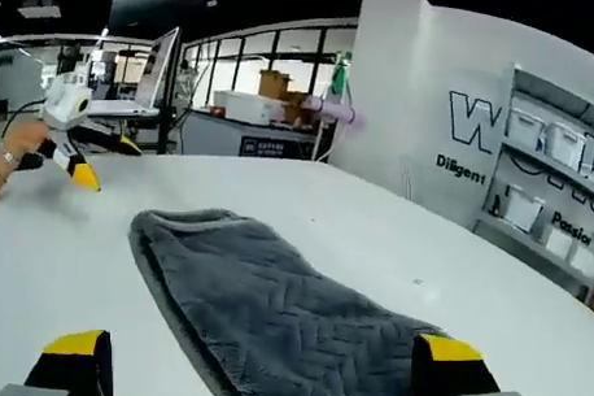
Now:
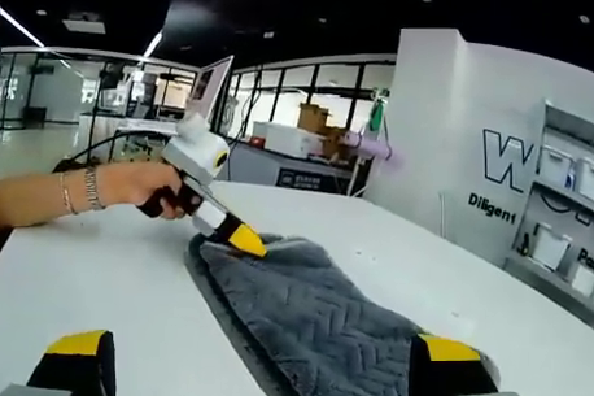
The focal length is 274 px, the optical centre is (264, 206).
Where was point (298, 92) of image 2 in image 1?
[260, 59]
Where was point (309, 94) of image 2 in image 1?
[270, 60]
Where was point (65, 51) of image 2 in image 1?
[23, 39]
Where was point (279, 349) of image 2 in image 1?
[209, 332]
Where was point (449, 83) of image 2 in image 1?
[413, 46]
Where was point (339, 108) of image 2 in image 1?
[300, 73]
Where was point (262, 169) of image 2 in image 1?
[224, 138]
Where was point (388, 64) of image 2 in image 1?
[349, 27]
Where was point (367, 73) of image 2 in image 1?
[329, 37]
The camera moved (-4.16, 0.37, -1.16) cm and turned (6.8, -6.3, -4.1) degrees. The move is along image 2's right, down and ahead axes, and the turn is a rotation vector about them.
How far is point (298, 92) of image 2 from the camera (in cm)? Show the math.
In image 1: (260, 59)
Lens distortion: too large to triangulate
Depth ≈ 459.1 cm
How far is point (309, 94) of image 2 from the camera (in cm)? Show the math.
In image 1: (270, 60)
Lens distortion: too large to triangulate
Depth ≈ 436.3 cm
